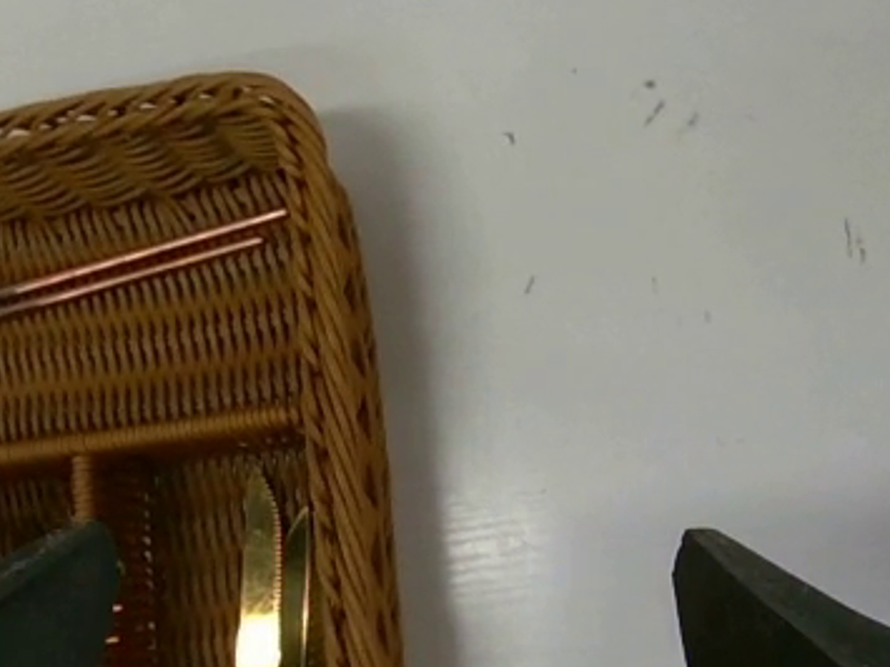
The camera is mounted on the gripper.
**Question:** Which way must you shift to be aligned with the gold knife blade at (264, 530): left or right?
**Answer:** left

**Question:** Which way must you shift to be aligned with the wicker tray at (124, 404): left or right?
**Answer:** left

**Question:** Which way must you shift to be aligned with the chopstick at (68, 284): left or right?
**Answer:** left

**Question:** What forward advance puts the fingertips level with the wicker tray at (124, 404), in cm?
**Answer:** 18.4 cm

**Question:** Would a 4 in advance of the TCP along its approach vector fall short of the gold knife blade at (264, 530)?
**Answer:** yes

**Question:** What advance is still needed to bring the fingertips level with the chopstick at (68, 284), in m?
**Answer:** 0.228 m

